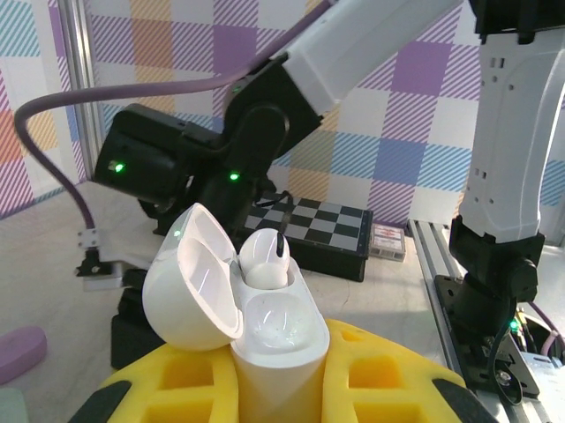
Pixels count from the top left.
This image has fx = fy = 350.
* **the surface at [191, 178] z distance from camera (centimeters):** 28.7
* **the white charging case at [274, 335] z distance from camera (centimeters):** 7.1
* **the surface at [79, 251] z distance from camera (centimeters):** 52.4
